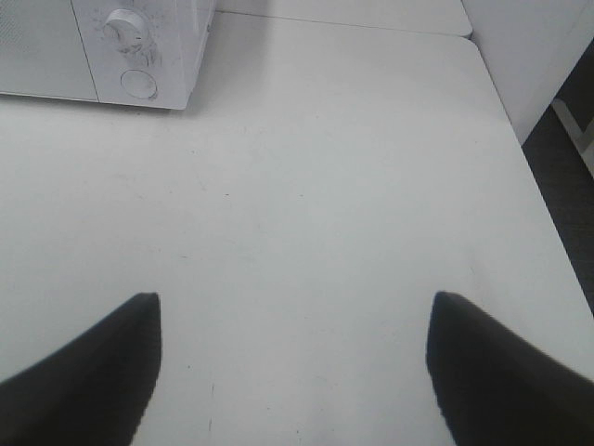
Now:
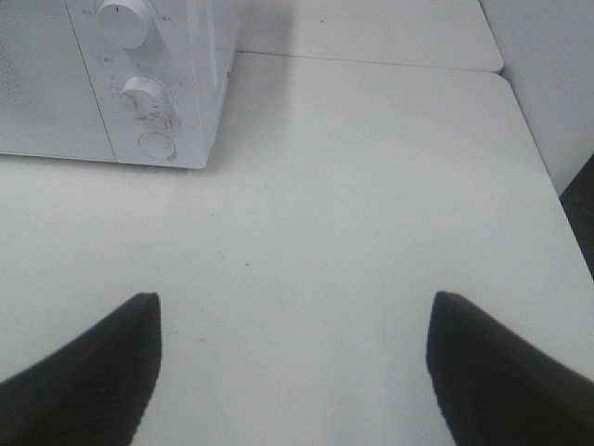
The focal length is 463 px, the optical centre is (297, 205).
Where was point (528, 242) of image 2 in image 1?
[490, 180]
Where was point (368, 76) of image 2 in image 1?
[344, 36]
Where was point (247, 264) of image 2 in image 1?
[226, 194]
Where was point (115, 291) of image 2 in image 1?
[99, 215]
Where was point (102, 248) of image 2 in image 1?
[86, 179]
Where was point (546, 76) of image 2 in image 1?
[509, 34]
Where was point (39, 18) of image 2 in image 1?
out of view
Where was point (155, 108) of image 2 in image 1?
[137, 40]
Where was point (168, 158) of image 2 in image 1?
[149, 98]
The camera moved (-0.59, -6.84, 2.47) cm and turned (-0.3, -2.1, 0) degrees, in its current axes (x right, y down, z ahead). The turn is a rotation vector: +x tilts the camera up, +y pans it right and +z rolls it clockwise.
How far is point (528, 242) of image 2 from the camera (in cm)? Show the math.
Match in image 1: (490, 180)
Lens distortion: small
With the camera's turn undone = (490, 180) rotated by (0.3, 2.1, 0) degrees = (510, 177)
Disparity in y = 177 - 242 = -65 px
Pixels from centre = 177 - 205 = -28 px
Depth = (focal length × move down - pixels from centre × move ahead) / disparity = (463 × (-6.84) - (-28) × 2.47) / (-65) = (-3166.92 - (-69.16)) / (-65) = -3097.76 / (-65) = 47.7 cm
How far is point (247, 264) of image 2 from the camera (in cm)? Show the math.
Match in image 1: (226, 194)
Lens distortion: small
With the camera's turn undone = (226, 194) rotated by (0.3, 2.1, 0) degrees = (243, 192)
Disparity in y = 192 - 264 = -72 px
Pixels from centre = 192 - 205 = -13 px
Depth = (focal length × move down - pixels from centre × move ahead) / disparity = (463 × (-6.84) - (-13) × 2.47) / (-72) = (-3166.92 - (-32.11)) / (-72) = -3134.81 / (-72) = 43.5 cm
